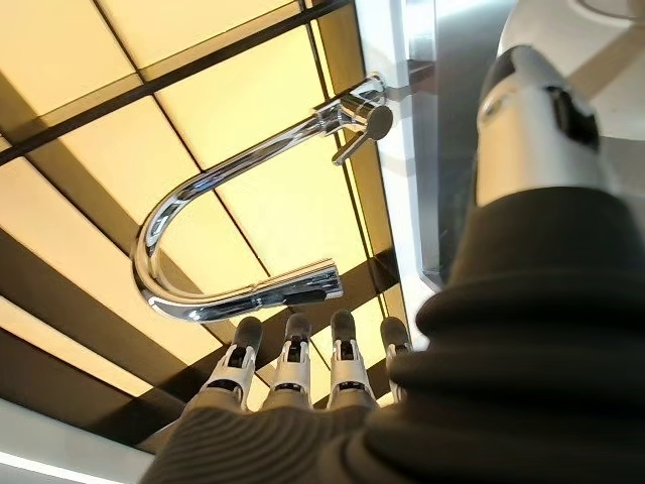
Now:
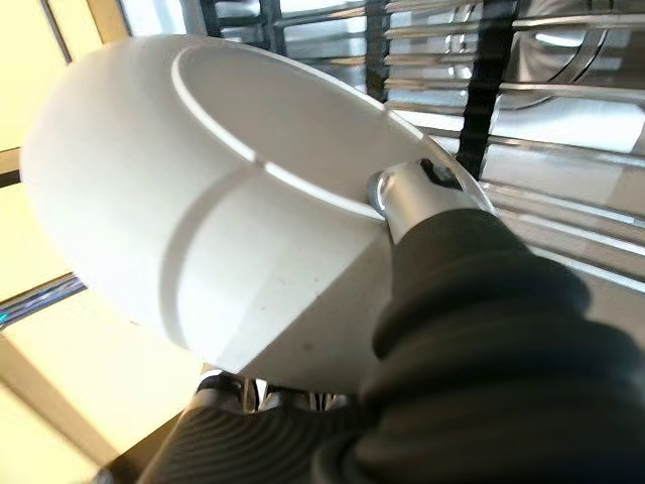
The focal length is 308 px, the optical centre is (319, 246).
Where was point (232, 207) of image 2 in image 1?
out of view
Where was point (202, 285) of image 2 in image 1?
out of view
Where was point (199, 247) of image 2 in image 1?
out of view
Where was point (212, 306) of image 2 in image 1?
out of view
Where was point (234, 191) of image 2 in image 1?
out of view
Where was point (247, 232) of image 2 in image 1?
out of view
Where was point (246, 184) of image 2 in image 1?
out of view
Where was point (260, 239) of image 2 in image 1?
out of view
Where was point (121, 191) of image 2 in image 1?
out of view
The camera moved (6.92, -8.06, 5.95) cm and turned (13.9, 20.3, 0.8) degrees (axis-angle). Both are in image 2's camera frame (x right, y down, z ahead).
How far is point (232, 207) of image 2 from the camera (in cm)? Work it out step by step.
Match in image 1: out of view, so can't triangulate
Depth by eye: about 9.1 cm
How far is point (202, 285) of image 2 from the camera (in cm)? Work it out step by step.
Match in image 1: out of view, so can't triangulate
Depth by eye: about 8.9 cm
